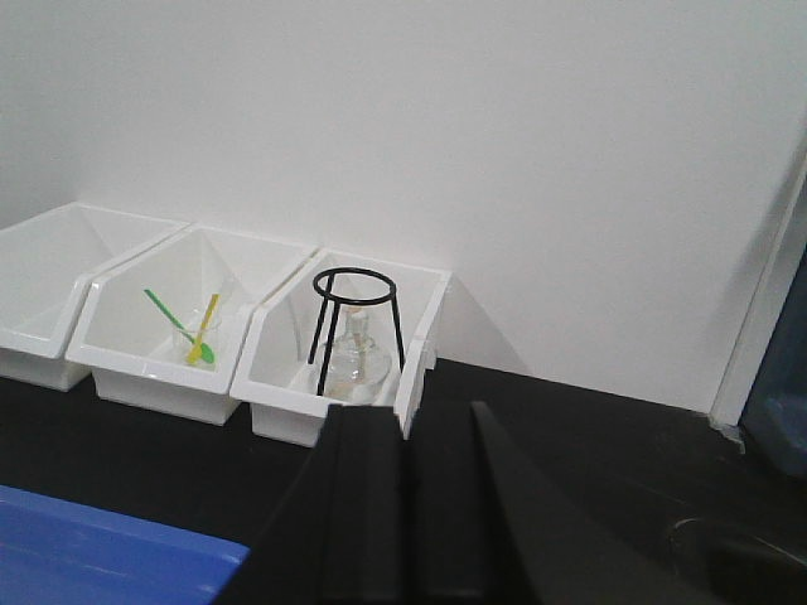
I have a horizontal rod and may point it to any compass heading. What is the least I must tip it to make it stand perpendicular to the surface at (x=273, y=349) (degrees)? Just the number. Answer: 4
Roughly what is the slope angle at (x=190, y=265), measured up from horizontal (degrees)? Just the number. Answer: 82
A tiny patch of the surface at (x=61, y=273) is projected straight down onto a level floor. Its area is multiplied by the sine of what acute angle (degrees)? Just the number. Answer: 1
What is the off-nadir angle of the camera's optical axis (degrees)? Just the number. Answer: 65
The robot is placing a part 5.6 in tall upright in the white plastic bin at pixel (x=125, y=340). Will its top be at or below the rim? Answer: nope
